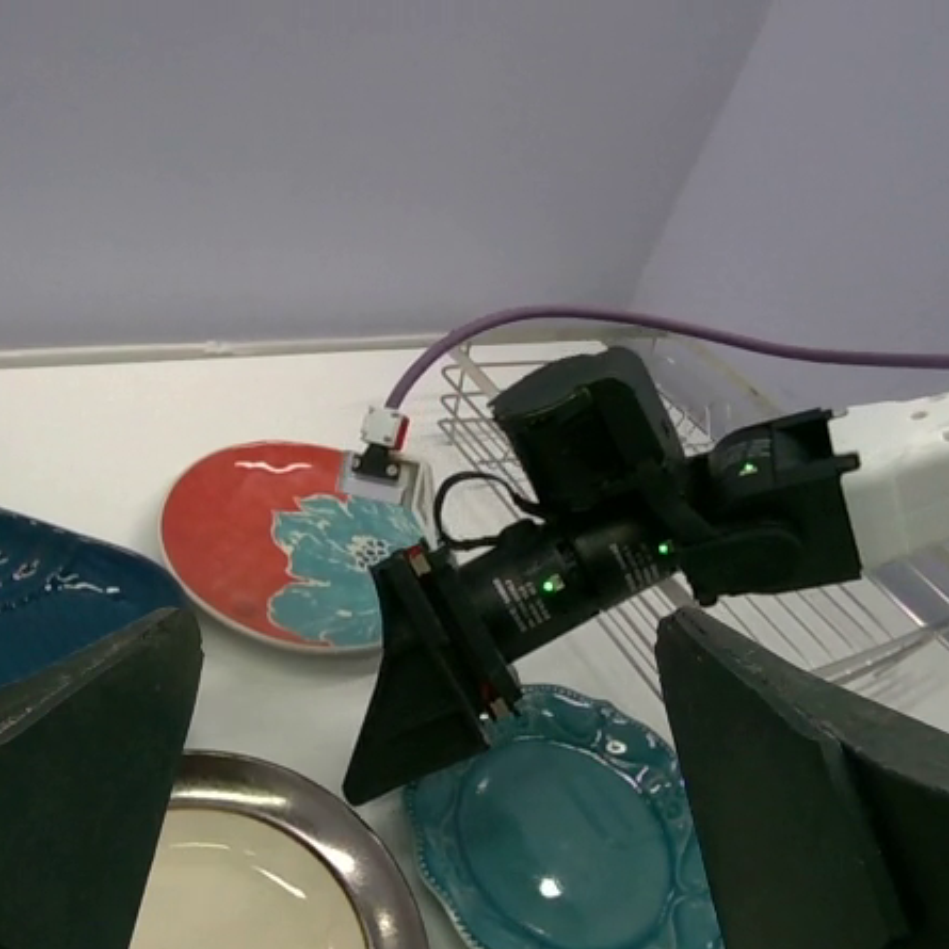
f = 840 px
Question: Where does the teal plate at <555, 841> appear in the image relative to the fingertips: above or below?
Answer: Below.

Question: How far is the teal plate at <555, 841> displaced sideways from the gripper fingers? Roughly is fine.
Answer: Right: 6 centimeters.

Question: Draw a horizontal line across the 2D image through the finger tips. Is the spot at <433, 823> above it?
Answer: No.

